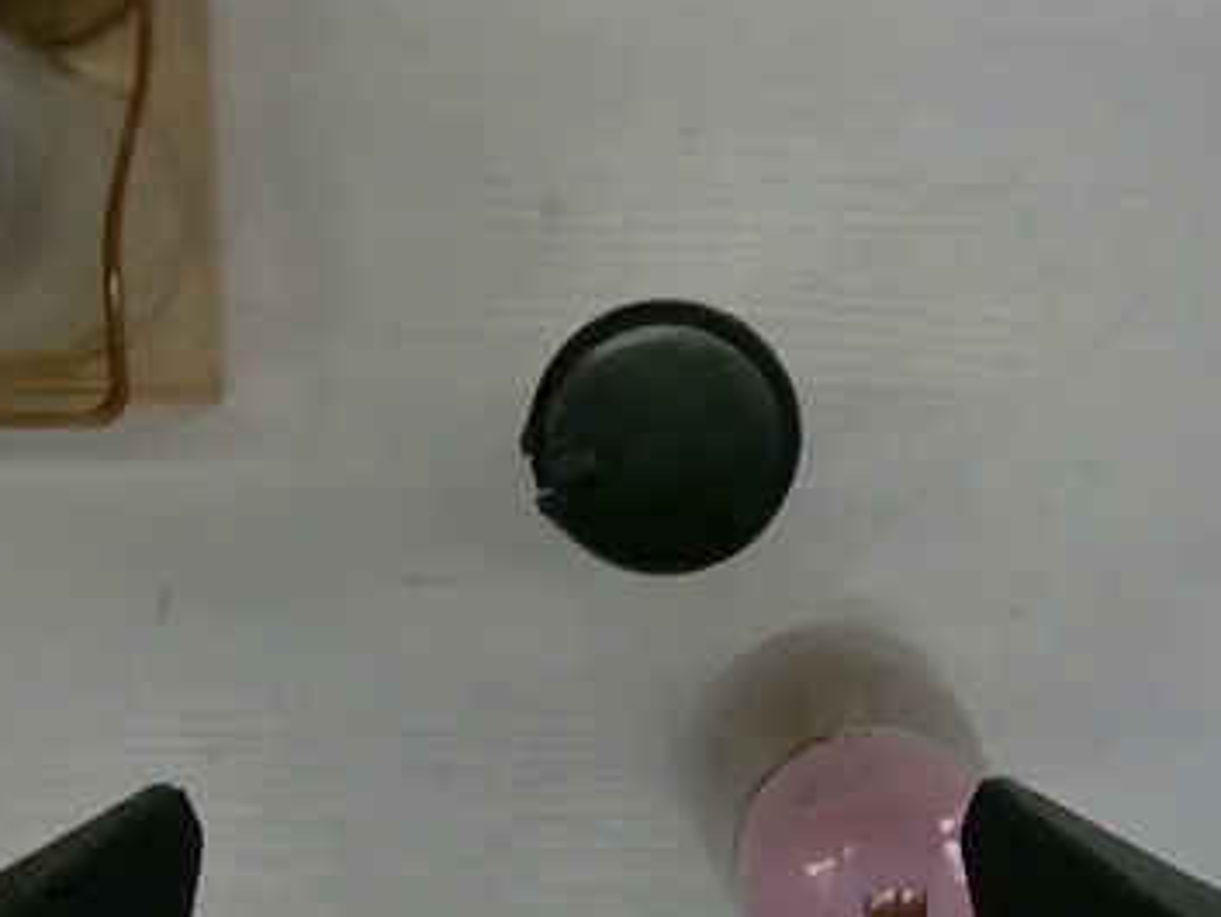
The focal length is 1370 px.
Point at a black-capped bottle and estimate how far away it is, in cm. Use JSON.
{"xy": [662, 437], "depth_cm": 20.2}
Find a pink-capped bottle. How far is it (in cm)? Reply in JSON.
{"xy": [863, 891], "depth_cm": 20.7}
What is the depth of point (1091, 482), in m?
0.301
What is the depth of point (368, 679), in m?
0.319
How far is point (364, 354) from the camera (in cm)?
30.8
